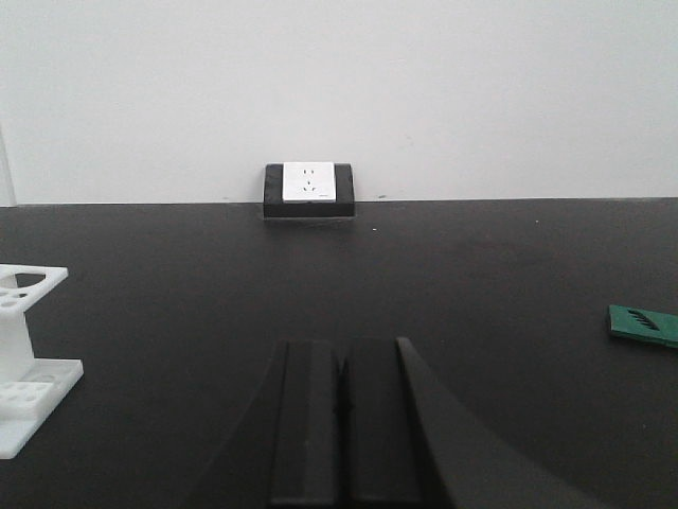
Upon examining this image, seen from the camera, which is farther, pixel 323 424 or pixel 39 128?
pixel 39 128

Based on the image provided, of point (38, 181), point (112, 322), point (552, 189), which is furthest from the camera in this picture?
point (552, 189)

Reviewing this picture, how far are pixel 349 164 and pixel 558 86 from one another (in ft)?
1.232

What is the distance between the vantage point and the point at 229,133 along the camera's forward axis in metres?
0.877

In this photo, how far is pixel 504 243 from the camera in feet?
2.185

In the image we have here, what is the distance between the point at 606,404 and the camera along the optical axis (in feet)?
1.264

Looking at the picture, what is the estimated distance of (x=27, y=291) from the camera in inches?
14.85

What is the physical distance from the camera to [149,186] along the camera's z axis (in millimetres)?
903

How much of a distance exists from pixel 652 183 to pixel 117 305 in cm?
92.2

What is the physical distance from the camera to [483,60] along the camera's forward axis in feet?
2.806

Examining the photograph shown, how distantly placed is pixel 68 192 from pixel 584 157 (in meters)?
0.896

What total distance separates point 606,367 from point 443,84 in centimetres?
56.9

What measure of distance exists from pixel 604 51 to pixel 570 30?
2.79 inches

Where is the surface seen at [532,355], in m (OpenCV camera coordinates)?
(0.163, 0.098, 0.440)

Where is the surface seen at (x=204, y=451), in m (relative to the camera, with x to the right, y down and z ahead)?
(-0.085, 0.137, 0.340)

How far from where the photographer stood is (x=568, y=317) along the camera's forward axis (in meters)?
0.497

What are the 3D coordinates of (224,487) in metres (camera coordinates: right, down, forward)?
(-0.015, 0.034, 0.072)

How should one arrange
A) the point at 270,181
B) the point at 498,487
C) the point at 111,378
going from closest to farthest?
the point at 498,487 < the point at 111,378 < the point at 270,181

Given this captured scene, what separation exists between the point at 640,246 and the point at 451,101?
0.375 meters

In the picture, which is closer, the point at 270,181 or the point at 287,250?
the point at 287,250

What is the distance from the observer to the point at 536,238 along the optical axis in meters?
0.685

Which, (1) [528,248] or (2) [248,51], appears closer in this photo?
(1) [528,248]

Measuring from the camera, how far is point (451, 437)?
80 mm
